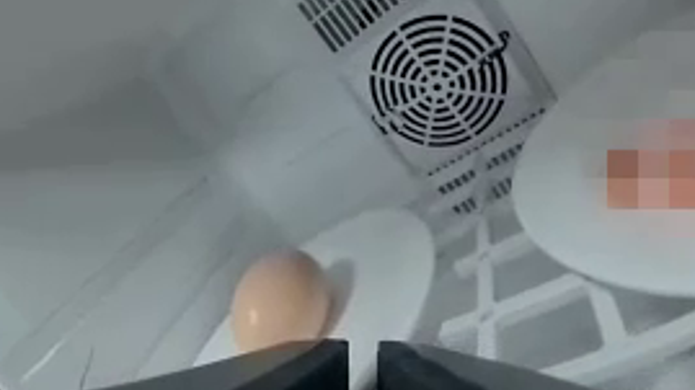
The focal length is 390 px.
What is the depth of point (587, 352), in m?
0.083
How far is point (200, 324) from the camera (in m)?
0.217
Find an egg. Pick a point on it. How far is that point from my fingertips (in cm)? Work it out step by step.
Where the fingertips would meet: pixel (339, 336), depth ≈ 10.7 cm
Egg: pixel (280, 300), depth ≈ 15.1 cm
Ahead = object depth − fingertip depth = 15.1 − 10.7 = 4.4 cm
Right of the fingertips ≈ -2.7 cm
Down from the fingertips ≈ 0.8 cm
Straight-line distance = √(ahead² + right² + down²) = √(4.4² + (-2.7)² + 0.8²) = 5.2 cm
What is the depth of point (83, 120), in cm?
21.2
